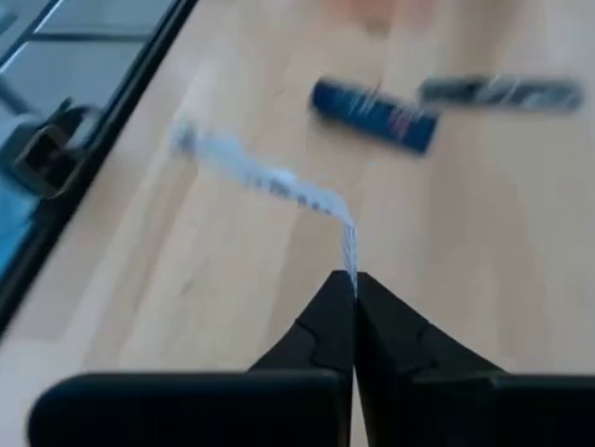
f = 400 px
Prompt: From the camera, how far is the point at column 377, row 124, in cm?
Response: roughly 31.6 cm

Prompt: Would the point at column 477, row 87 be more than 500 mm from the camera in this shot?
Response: nope

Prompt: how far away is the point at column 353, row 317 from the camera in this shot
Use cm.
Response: roughly 7.9 cm

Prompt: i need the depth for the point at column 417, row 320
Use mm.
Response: roughly 76 mm

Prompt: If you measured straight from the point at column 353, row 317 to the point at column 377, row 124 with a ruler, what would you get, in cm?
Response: roughly 26.1 cm

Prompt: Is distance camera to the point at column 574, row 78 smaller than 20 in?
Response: yep

